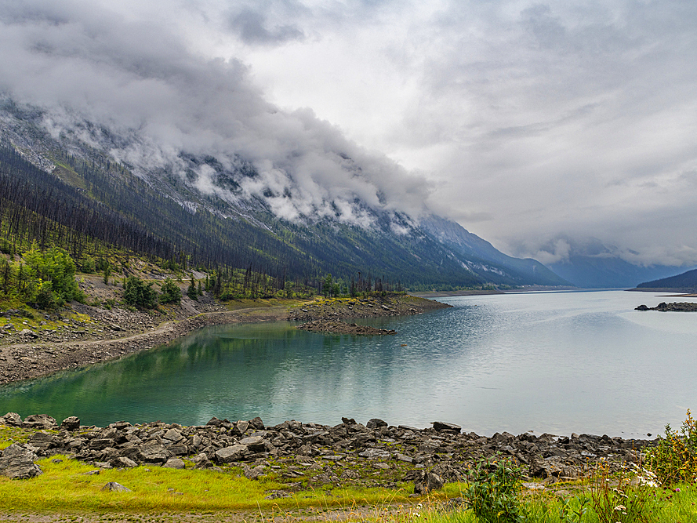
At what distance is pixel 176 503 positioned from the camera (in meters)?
13.6

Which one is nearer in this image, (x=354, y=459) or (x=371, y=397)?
(x=354, y=459)

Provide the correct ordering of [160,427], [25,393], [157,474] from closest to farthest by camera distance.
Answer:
[157,474], [160,427], [25,393]

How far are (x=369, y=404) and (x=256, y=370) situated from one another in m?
20.1

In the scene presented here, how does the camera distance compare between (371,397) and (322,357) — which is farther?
(322,357)

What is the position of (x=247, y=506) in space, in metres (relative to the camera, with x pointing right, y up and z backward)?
(-3.59, -8.71, -13.56)

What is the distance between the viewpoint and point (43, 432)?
901 inches

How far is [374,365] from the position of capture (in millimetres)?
54380

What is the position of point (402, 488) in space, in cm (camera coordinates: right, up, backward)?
(216, -909, -1536)

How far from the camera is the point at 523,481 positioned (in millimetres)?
15941

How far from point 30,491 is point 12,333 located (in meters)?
43.2

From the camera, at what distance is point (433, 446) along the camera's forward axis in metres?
21.7

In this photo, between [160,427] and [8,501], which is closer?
[8,501]

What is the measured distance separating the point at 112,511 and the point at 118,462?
538cm

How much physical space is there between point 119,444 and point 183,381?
24.1 metres

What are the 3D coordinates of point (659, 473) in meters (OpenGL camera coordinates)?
(6.65, -4.55, -8.29)

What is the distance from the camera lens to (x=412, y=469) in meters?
17.7

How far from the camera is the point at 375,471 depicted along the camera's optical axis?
58.1 feet

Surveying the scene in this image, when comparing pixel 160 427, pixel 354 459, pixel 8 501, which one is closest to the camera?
pixel 8 501

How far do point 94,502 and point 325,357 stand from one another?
47.7 meters

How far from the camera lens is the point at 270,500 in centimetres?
1384

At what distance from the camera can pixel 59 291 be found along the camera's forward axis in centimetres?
6325

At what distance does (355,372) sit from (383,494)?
3555cm
